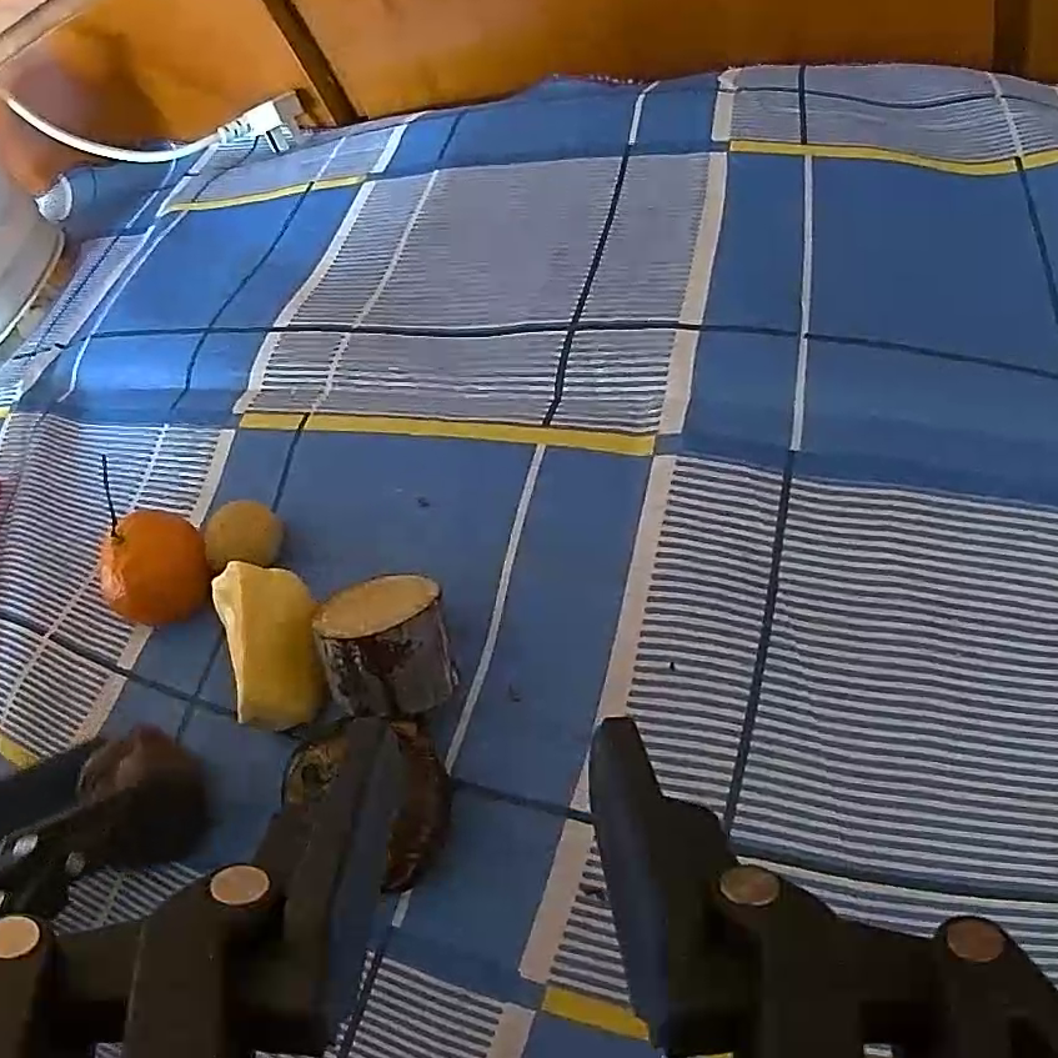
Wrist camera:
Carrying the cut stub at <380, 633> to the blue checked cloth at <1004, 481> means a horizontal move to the right in the frame.
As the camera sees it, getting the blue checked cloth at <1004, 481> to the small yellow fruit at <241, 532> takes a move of 22.7cm to the left, 1.4cm down and 6.0cm forward.
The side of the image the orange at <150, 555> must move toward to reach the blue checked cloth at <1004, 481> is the right.
